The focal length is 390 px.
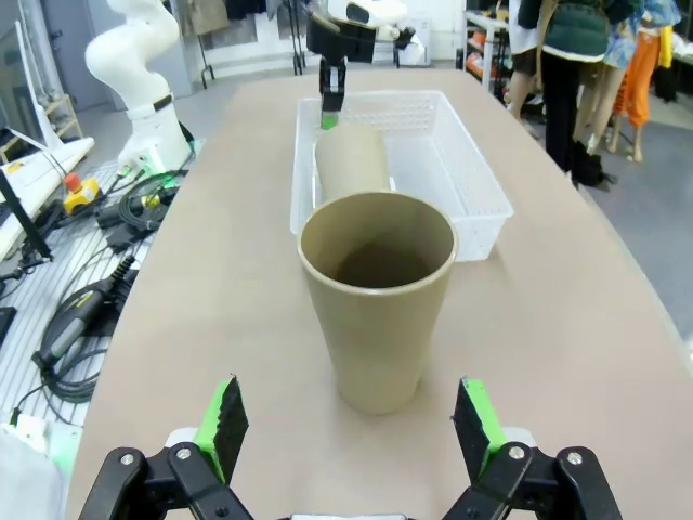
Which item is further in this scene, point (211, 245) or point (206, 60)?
point (206, 60)

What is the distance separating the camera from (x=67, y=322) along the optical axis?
507 mm

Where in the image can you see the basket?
(476, 206)

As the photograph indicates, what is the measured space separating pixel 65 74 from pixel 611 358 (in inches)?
214.82

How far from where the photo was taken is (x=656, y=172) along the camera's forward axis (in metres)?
2.099

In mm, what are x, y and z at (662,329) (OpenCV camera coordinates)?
(336, 60, 324)

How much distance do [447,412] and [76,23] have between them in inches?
201.98

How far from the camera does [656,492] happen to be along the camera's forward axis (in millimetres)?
214

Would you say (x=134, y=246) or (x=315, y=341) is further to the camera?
(x=134, y=246)

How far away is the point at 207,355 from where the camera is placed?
1.138 ft

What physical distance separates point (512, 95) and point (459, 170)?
6.872ft

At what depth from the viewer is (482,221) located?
355 millimetres

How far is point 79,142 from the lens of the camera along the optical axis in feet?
3.332

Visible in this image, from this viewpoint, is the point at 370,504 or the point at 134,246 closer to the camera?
the point at 370,504

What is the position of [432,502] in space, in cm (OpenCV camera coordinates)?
(6.0, 16.3, 24.6)

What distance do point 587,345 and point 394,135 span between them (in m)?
0.400

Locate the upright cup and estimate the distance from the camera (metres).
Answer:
(377, 303), 0.189 metres

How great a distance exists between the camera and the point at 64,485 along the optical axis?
1.201ft

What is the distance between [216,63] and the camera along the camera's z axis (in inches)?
139.98
